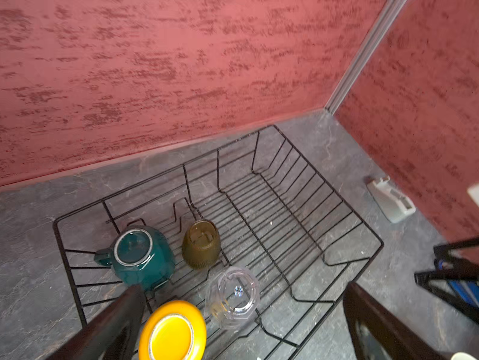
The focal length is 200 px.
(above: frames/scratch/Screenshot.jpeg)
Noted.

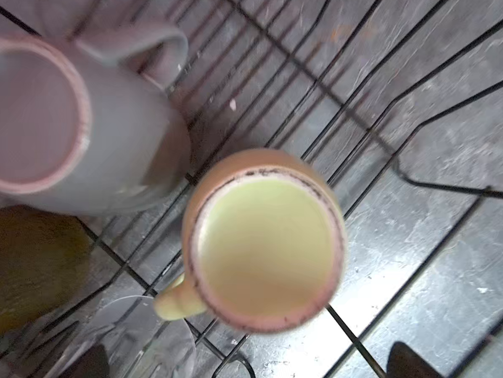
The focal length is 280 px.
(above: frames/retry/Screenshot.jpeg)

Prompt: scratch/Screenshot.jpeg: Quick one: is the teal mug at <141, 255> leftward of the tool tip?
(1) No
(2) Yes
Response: 2

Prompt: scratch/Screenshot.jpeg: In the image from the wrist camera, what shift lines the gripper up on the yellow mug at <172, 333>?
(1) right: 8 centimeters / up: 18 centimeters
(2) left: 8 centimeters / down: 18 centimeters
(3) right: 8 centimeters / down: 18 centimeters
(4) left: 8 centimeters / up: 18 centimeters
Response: 2

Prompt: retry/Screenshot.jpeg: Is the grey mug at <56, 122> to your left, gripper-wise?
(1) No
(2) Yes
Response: 2

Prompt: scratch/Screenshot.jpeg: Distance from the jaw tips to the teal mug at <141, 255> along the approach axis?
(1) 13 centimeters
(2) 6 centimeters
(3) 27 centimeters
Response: 1

